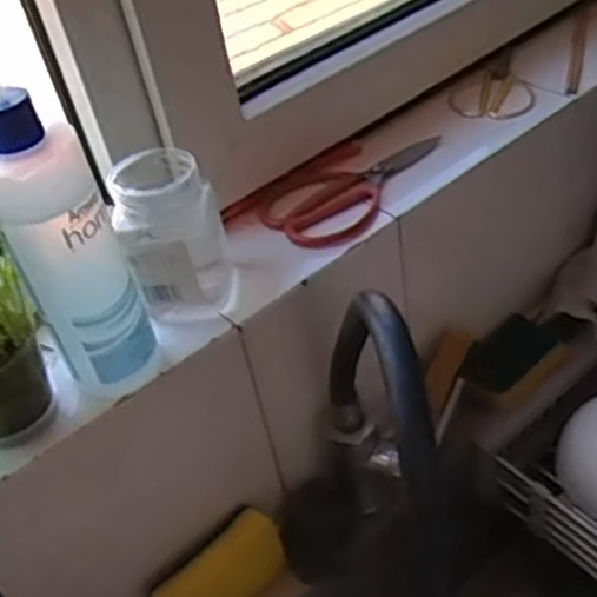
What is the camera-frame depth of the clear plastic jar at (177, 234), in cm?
60.7
